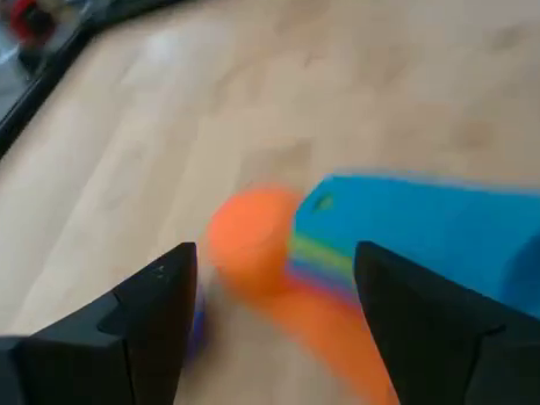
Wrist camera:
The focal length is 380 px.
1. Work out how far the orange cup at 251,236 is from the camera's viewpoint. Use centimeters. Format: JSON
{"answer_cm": 18.0}
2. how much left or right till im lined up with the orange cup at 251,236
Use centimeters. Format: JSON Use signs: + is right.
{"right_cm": -0.7}
